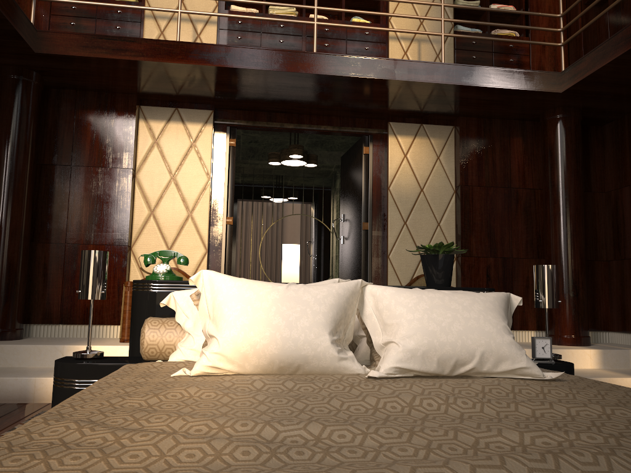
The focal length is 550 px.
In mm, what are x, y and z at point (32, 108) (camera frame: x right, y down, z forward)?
(-2050, -926, 3956)

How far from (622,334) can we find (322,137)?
3333 millimetres

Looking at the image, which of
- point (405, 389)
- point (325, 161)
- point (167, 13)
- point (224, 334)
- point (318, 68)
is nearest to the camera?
point (405, 389)

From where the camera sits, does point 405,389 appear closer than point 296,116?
Yes

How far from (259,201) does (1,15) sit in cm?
357

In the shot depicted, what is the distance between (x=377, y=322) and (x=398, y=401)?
0.57 m

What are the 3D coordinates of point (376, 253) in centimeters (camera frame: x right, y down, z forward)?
(53, 15, 473)

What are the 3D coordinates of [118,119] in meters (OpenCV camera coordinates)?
(-1.56, -0.93, 4.33)

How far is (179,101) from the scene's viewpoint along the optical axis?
4.51m

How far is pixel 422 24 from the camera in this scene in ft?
16.1

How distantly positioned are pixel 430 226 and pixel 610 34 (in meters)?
2.18

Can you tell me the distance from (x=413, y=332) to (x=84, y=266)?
121 cm

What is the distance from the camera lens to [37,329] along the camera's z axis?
409 centimetres

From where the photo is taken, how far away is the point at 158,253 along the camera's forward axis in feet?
7.52

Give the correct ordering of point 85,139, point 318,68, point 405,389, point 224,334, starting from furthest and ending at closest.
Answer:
point 85,139 → point 318,68 → point 224,334 → point 405,389

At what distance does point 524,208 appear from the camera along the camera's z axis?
15.5 ft

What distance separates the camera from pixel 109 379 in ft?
4.62

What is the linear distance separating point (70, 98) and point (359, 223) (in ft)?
8.44

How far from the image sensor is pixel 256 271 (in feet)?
20.8

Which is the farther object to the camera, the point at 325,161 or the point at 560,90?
the point at 325,161

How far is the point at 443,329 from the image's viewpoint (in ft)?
5.03

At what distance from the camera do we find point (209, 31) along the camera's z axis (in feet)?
15.1

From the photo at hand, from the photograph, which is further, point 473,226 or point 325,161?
point 325,161
